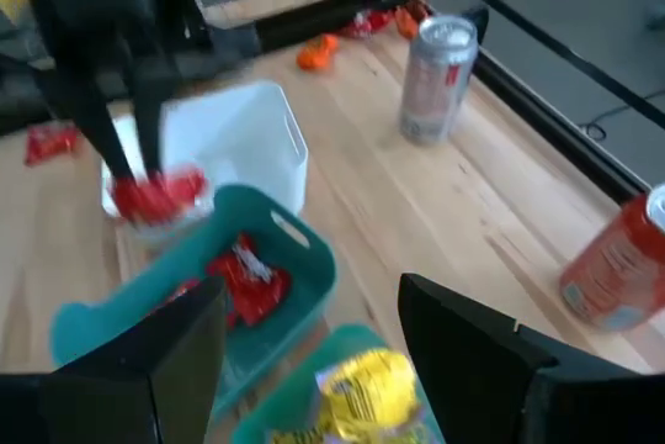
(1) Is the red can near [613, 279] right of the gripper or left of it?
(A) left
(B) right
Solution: B
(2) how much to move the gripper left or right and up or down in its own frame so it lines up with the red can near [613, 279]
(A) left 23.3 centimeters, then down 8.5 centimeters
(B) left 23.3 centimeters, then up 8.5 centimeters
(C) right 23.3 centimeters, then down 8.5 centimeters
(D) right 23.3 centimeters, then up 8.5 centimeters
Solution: C
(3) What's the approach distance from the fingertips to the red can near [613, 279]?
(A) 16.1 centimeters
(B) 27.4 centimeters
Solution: A
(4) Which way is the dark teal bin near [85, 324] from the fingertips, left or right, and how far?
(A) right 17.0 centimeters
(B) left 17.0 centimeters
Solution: B
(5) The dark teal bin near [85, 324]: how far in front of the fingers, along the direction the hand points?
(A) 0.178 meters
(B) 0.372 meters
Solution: A
